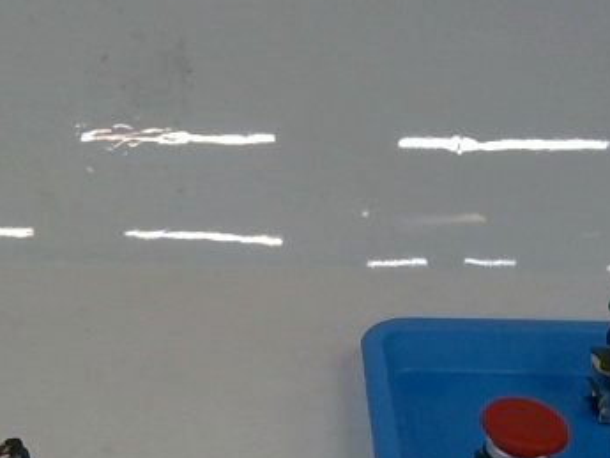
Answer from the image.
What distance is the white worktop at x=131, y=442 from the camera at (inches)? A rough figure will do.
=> 16 in
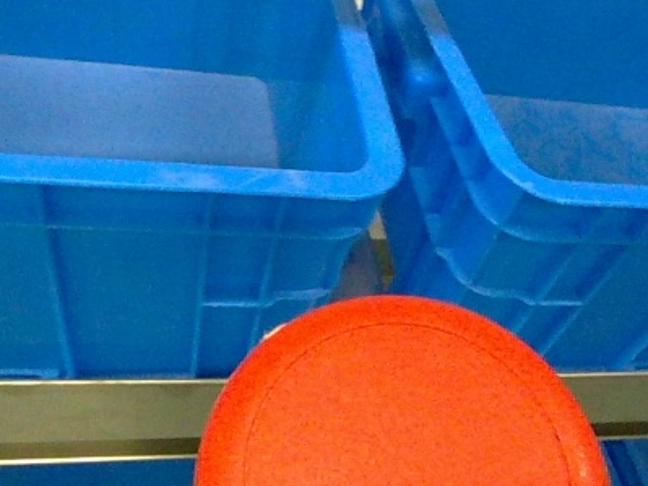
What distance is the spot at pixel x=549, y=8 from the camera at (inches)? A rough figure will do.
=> 22 in
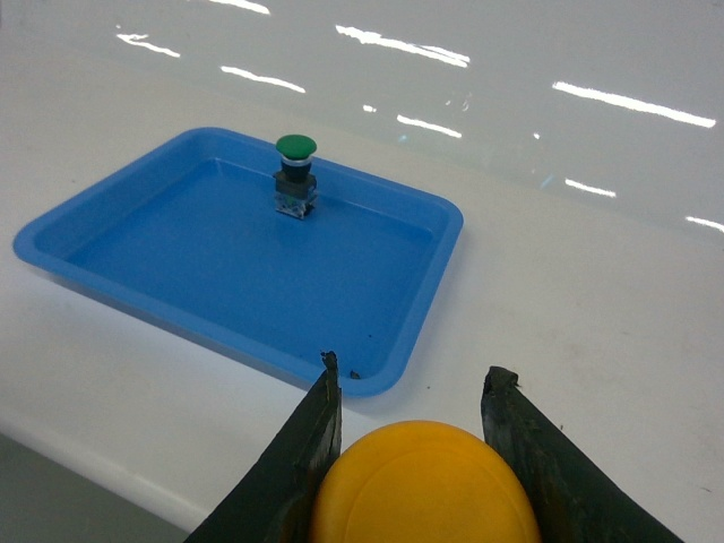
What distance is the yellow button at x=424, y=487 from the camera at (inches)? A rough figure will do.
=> 3 in
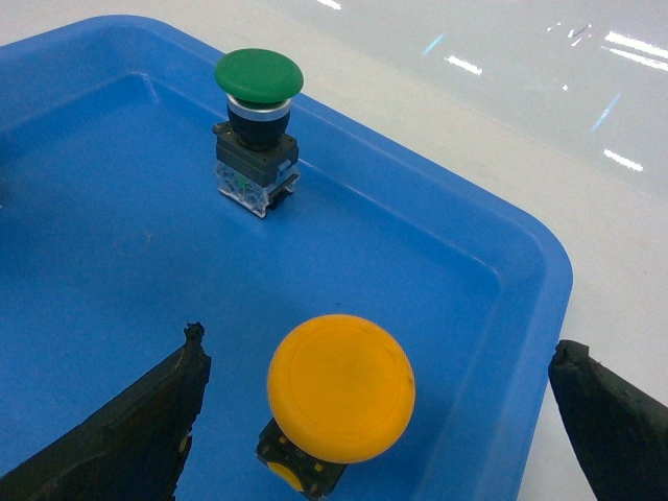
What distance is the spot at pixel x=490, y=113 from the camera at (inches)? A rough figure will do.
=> 14 in
